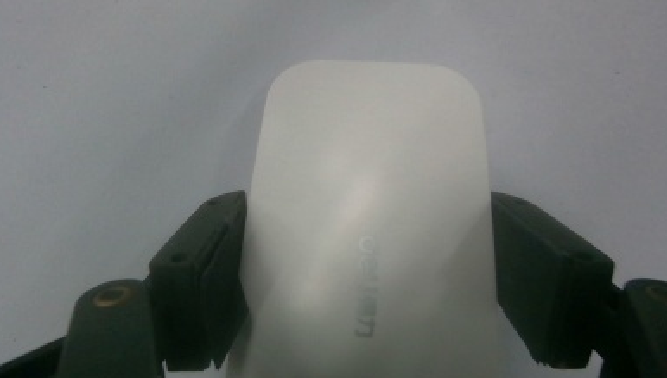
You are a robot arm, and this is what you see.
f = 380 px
1. Compare the depth of the point at <531, 220> and the point at <322, 16>. Which is farther?
point at <322, 16>
2. Compare the depth of the point at <614, 52> and the block at <367, 201>. Which is farther?
point at <614, 52>
3. Compare the depth of the point at <137, 256> and the point at <405, 297>. Which is farther?
point at <137, 256>
4. How far does the camera sit from the point at <61, 76>? Measure in centimeters. Number only.
14.7
5. What's the spatial distance between the block at <367, 201> and the point at <531, 220>? Measure in centimeters. Number only.
3.5
